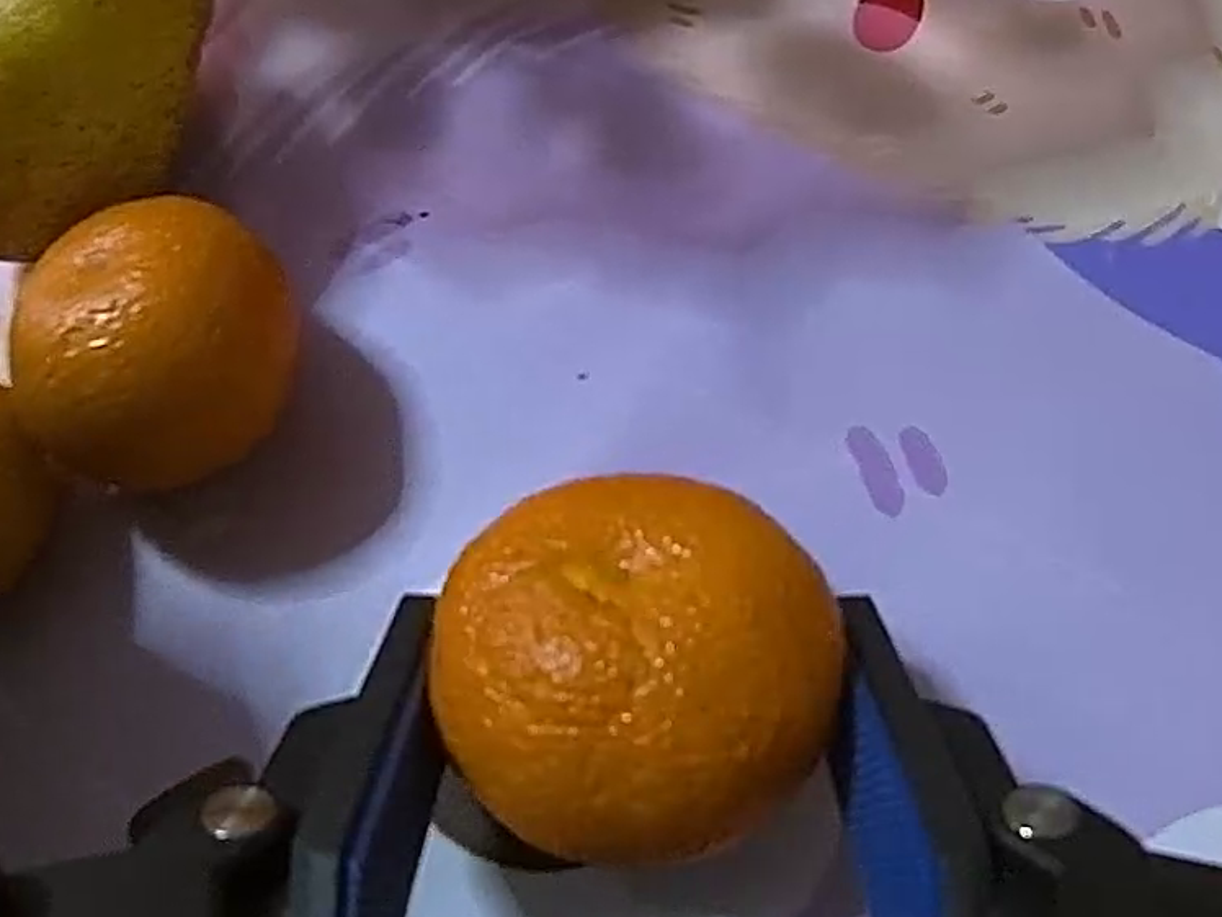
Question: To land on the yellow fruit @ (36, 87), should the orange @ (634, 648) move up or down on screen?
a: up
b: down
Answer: a: up

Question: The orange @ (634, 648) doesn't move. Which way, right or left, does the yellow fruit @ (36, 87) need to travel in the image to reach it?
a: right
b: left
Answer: a: right

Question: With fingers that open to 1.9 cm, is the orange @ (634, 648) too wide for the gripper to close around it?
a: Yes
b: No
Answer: a: Yes

